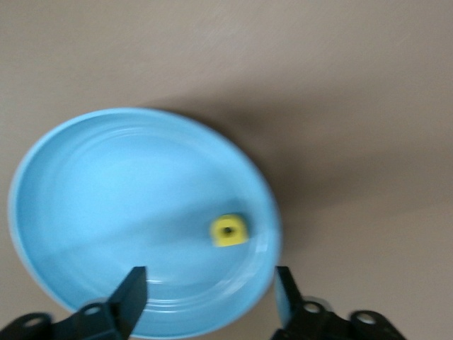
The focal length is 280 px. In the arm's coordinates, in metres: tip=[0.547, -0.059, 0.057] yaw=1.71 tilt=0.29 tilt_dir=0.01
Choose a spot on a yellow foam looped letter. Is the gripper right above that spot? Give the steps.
Yellow foam looped letter: at (229, 231)
Going straight down, the gripper lands at: (218, 226)
Error right in the picture ~ 0.009 m
Error up in the picture ~ -0.006 m
Picture right, in the arm's axes = (cos(yaw), sin(yaw)) = (cos(1.71), sin(1.71)) = (-0.139, 0.990)
Picture up, in the arm's axes = (-sin(yaw), cos(yaw)) = (-0.990, -0.139)
Move = error right * picture right + error up * picture up = 0.009 * (-0.139, 0.990) + (-0.006) * (-0.990, -0.139) = (0.005, 0.010) m
New position = tip + move = (0.547, -0.059) + (0.005, 0.010) = (0.552, -0.049) m
Length of the move = sqrt(0.005**2 + 0.010**2) = 0.011 m
Lined up (within 0.02 m)? 0.011 < 0.02, so yes
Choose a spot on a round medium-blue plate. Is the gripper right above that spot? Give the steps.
Round medium-blue plate: at (84, 198)
Going straight down, the gripper lands at: (218, 226)
Error right in the picture ~ -0.108 m
Error up in the picture ~ 0.020 m
Picture right, in the arm's axes = (cos(yaw), sin(yaw)) = (cos(1.71), sin(1.71)) = (-0.139, 0.990)
Picture up, in the arm's axes = (-sin(yaw), cos(yaw)) = (-0.990, -0.139)
Move = error right * picture right + error up * picture up = -0.108 * (-0.139, 0.990) + 0.020 * (-0.990, -0.139) = (-0.005, -0.110) m
New position = tip + move = (0.547, -0.059) + (-0.005, -0.110) = (0.542, -0.169) m
Length of the move = sqrt((-0.005)**2 + (-0.110)**2) = 0.110 m
Lined up (within 0.02 m)? 0.110 >= 0.02, so no
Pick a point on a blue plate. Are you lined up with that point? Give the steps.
Blue plate: at (84, 183)
Going straight down, the gripper lands at: (218, 226)
Error right in the picture ~ -0.105 m
Error up in the picture ~ 0.033 m
Picture right, in the arm's axes = (cos(yaw), sin(yaw)) = (cos(1.71), sin(1.71)) = (-0.139, 0.990)
Picture up, in the arm's axes = (-sin(yaw), cos(yaw)) = (-0.990, -0.139)
Move = error right * picture right + error up * picture up = -0.105 * (-0.139, 0.990) + 0.033 * (-0.990, -0.139) = (-0.018, -0.109) m
New position = tip + move = (0.547, -0.059) + (-0.018, -0.109) = (0.529, -0.168) m
Length of the move = sqrt((-0.018)**2 + (-0.109)**2) = 0.110 m
Lined up (within 0.02 m)? 0.110 >= 0.02, so no
